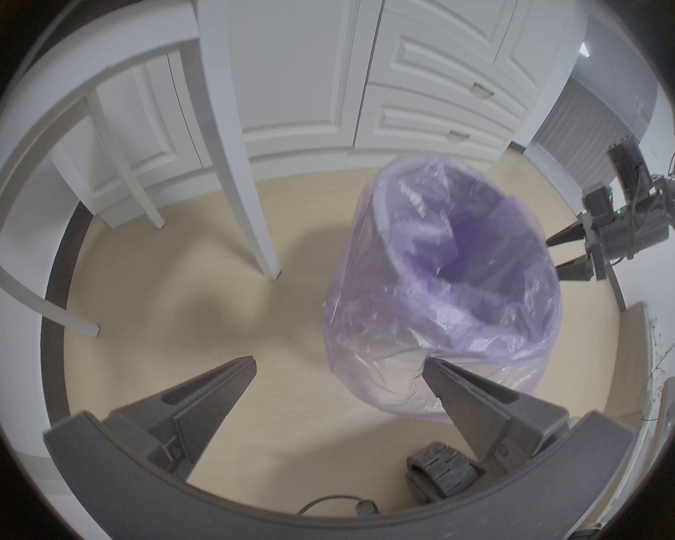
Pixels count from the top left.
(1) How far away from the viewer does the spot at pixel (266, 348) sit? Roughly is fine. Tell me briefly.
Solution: Close to 287 millimetres.
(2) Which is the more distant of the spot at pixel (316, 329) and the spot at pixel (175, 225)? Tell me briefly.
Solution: Probably the spot at pixel (175, 225).
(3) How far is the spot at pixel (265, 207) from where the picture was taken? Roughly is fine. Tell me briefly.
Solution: About 435 millimetres.
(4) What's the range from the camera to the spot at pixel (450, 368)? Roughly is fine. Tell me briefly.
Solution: 74 millimetres from the camera.
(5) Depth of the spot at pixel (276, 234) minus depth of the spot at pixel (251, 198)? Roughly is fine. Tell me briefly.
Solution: Something like 219 millimetres.
